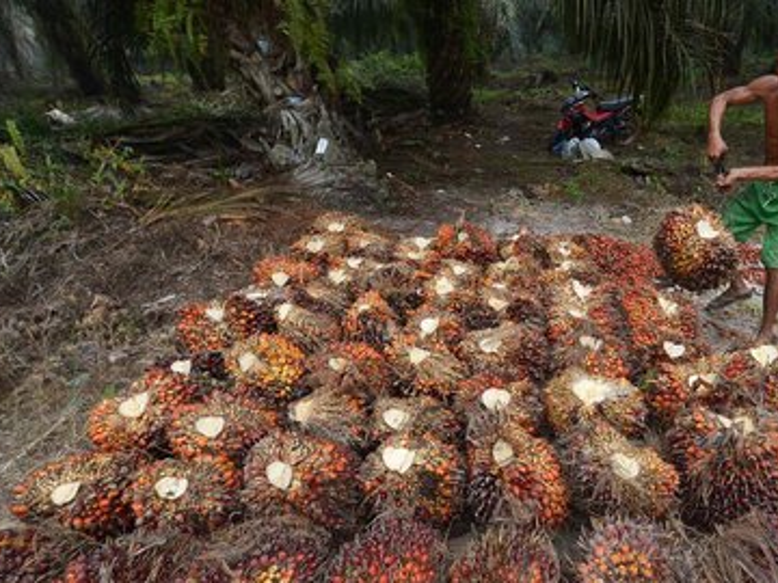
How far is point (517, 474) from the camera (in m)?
1.592
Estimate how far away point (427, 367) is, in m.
2.041
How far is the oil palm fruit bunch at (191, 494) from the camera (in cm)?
154.7
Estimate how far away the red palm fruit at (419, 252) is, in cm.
296.3
